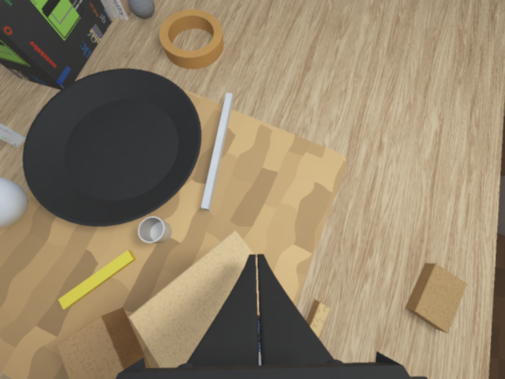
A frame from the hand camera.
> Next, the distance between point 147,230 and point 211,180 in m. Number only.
0.11
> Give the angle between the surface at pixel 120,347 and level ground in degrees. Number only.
90
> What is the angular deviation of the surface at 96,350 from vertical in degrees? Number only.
90
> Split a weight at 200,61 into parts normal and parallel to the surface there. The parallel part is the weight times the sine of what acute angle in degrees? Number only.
90
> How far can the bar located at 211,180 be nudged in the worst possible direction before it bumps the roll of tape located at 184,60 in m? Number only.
0.08
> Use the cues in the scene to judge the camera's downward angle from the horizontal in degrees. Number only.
74
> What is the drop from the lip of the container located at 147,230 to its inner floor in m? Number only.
0.03
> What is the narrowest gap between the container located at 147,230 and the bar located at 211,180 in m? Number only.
0.05
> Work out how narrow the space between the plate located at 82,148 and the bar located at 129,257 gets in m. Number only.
0.04
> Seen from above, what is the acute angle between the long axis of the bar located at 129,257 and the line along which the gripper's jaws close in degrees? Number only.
36
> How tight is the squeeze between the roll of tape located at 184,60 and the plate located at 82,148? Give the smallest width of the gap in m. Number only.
0.05
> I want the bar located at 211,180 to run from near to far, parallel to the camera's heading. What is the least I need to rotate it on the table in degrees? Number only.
4
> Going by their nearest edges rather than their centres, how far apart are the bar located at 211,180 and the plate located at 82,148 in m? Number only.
0.02
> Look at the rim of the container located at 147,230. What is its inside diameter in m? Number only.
0.03
